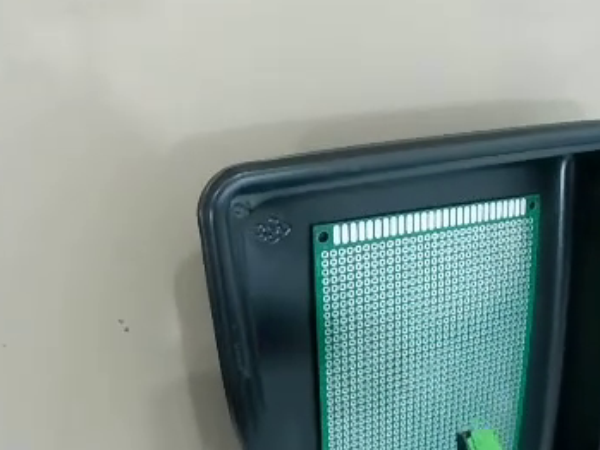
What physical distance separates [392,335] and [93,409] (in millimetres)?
87

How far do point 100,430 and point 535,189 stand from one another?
14.7cm

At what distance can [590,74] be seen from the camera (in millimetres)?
191

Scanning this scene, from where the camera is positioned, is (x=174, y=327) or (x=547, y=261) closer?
(x=174, y=327)

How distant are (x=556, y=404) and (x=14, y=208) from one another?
0.19 m

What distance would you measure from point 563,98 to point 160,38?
0.13 m

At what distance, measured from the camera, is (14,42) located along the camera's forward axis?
126 mm

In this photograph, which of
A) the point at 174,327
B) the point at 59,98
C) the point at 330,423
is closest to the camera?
the point at 59,98

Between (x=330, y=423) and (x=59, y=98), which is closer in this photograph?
(x=59, y=98)

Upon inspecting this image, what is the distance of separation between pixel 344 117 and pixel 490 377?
102mm

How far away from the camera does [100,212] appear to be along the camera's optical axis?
5.56 inches

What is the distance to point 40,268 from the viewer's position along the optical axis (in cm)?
13.8

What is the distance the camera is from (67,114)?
0.439 feet

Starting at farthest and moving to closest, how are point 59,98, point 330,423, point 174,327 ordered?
1. point 330,423
2. point 174,327
3. point 59,98

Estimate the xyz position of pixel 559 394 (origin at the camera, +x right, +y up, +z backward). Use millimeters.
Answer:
(95, -60, -207)

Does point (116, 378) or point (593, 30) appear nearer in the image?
point (116, 378)

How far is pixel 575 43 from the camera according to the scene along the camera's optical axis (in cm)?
18.6

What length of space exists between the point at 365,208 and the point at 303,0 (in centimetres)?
5.7

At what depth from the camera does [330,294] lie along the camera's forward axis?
168 mm

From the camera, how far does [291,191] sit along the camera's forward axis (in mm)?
127

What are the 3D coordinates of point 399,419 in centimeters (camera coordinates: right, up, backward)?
(3.1, -6.1, -18.6)

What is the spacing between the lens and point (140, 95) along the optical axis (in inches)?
5.49

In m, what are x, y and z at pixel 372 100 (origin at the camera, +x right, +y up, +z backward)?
(0.019, 0.033, -0.162)
